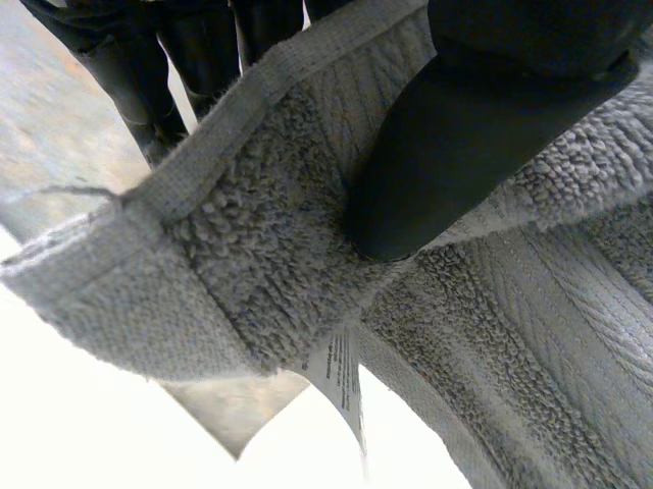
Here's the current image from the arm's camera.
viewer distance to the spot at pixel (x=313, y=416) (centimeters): 57.9
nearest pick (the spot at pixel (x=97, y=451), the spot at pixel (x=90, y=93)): spot at pixel (x=97, y=451)
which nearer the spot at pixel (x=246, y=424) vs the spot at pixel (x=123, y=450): spot at pixel (x=123, y=450)
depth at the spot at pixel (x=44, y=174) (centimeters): 56.5
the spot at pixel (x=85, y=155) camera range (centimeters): 56.9
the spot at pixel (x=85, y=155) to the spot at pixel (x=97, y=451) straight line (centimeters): 39.4
